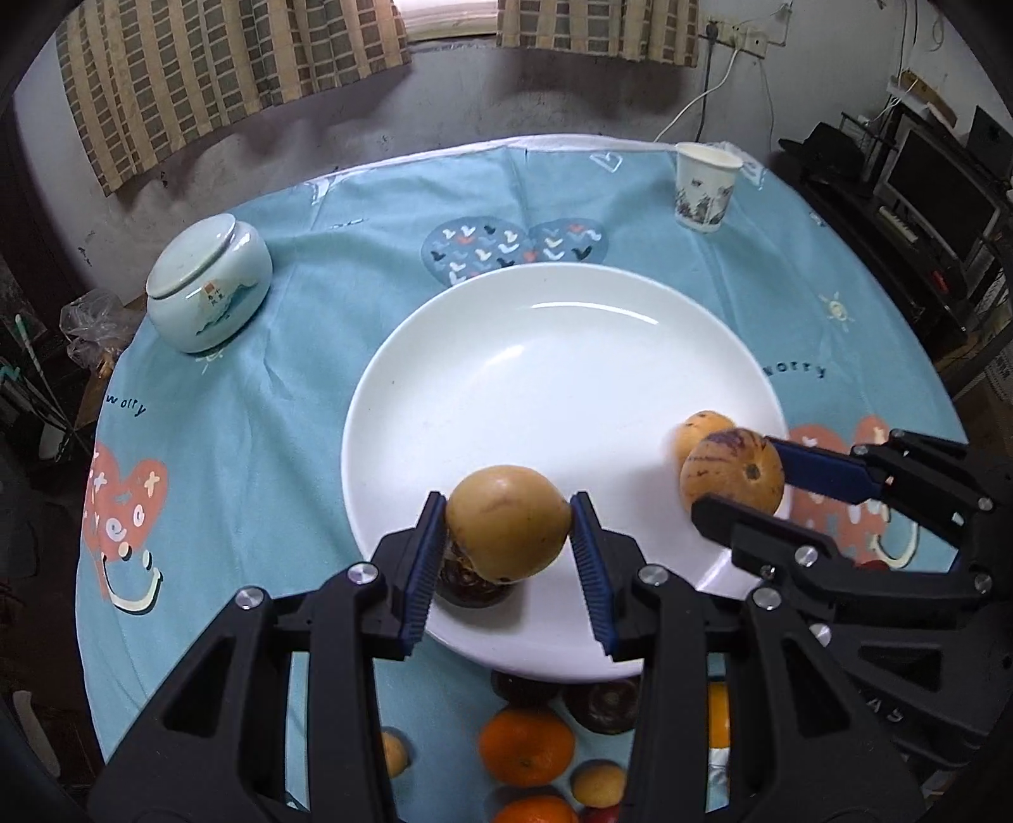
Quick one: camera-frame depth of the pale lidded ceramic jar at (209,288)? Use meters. About 0.239 m
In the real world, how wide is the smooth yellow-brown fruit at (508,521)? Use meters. About 0.034 m
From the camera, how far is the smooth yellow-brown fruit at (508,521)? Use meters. About 0.104 m
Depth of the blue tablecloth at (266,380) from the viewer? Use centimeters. About 25.6 cm
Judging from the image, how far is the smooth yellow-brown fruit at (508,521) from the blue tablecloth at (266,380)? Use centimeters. About 24.3 cm
